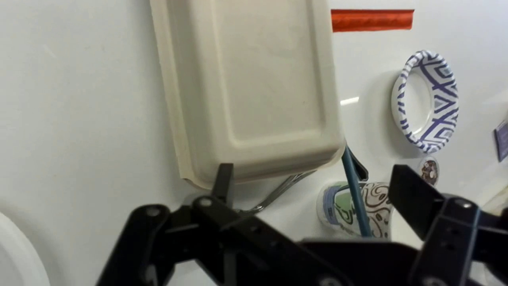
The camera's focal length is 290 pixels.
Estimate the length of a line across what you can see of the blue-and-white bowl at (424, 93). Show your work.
True span ≈ 14.6 cm
Edges: (425, 50), (425, 152)
Span in pixels = 152 − 50 = 102 px
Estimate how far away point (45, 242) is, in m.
0.226
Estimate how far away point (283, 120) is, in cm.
22.3
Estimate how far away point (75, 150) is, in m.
0.236
